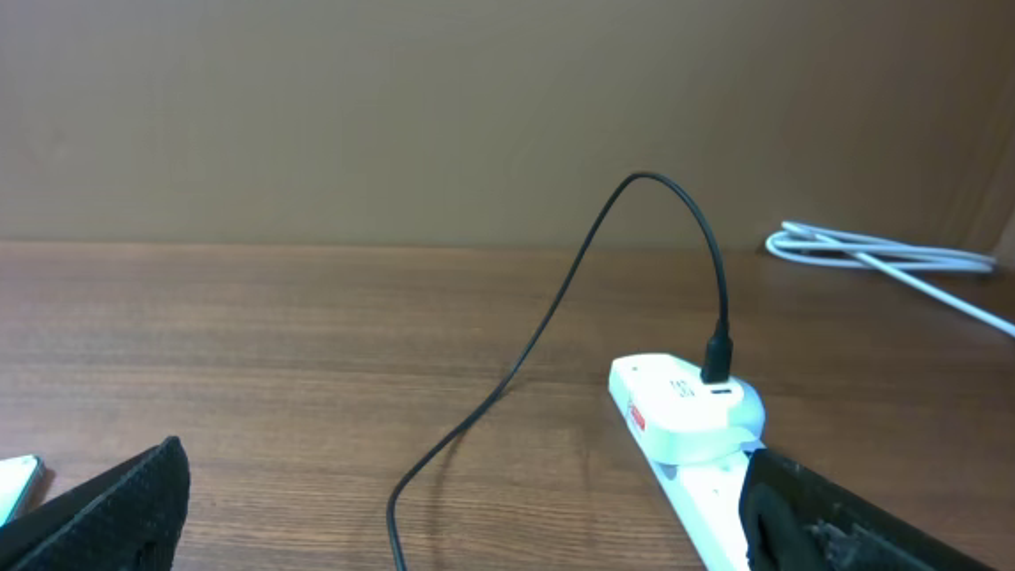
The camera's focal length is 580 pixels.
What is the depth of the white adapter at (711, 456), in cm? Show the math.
Actual size ≈ 6.2 cm
Opposite edges: (662, 484), (762, 428)
Size in pixels = sqrt((762 - 662)^2 + (484 - 428)^2) = 115 px
Distance from the camera = focal length * actual size / size in pixels = 580 * 6.2 / 115 = 31.3 cm
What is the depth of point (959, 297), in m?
0.529
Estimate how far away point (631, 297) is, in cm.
52.9
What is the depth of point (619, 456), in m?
0.350
